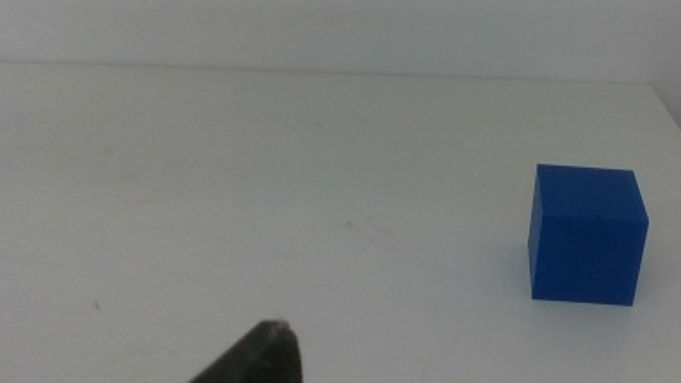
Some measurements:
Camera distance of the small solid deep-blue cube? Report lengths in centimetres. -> 36.9
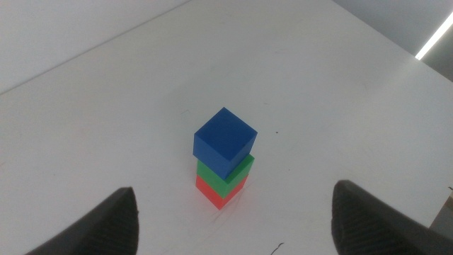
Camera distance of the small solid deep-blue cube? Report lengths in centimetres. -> 34.0
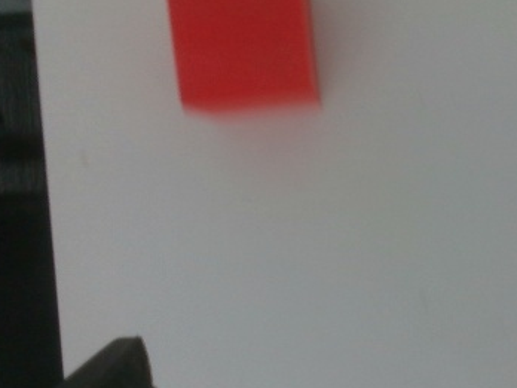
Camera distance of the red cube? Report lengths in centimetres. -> 24.1
